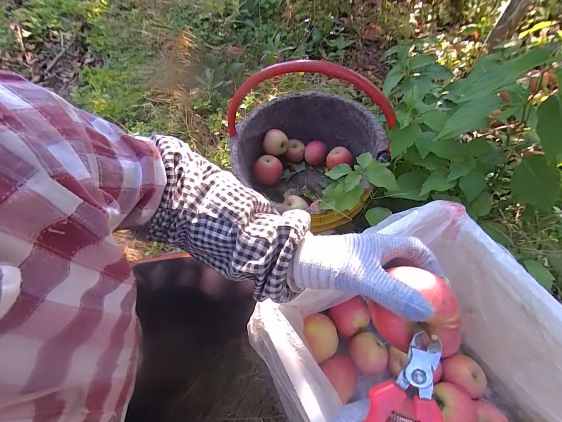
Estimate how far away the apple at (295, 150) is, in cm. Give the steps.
Opposite edges: (294, 138), (294, 163)
Physical size: about 7.5 cm
Size in pixels = 163 - 138 = 25 px
Focal length: about 270 px
Depth = focal length * physical size / size in pixels = 270 * 7.5 / 25 = 81.0 cm
